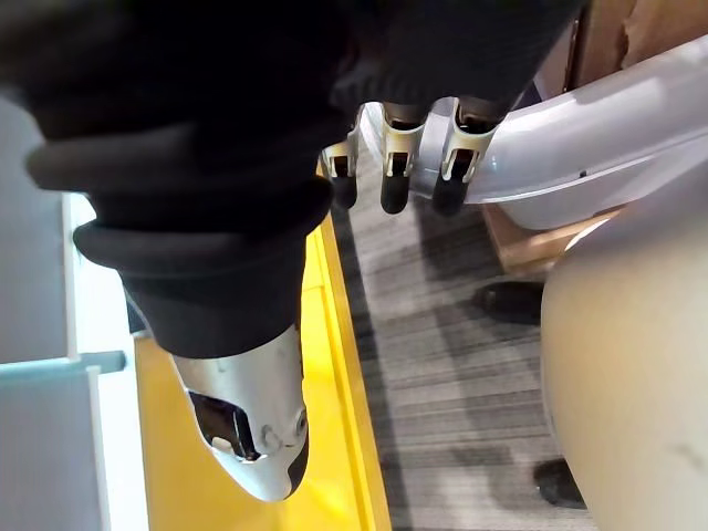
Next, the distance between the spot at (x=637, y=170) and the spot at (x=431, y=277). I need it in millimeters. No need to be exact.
474 mm
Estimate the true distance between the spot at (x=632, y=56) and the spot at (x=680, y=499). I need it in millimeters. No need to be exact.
181 mm
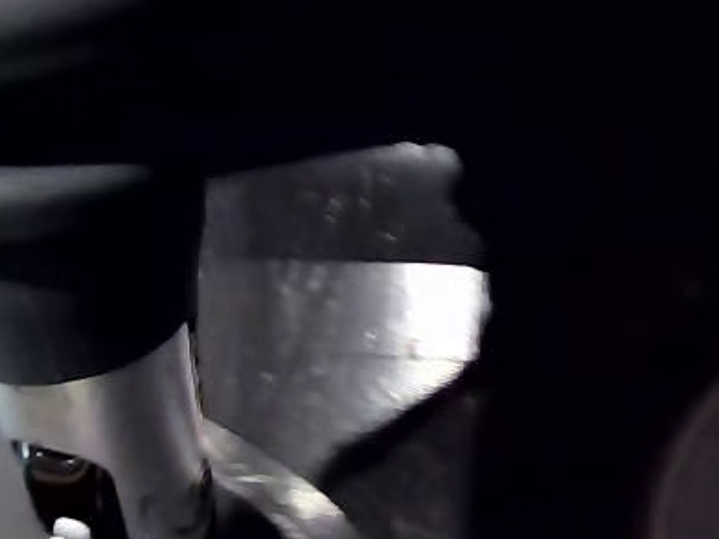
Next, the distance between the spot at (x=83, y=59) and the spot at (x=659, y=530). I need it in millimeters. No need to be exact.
100 mm
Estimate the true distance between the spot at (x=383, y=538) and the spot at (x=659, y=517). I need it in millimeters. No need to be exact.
41 mm
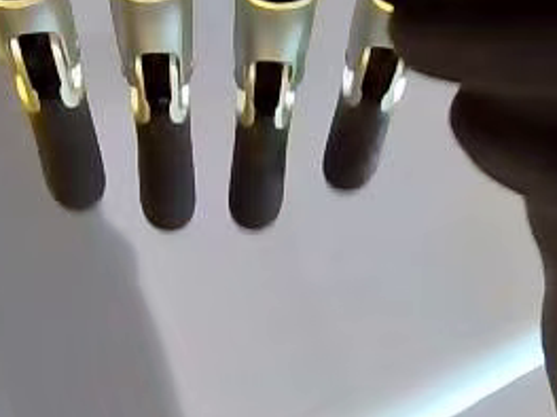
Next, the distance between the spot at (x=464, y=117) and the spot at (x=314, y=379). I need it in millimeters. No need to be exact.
738 mm
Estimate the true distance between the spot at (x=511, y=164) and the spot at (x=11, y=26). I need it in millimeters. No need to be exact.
101 mm
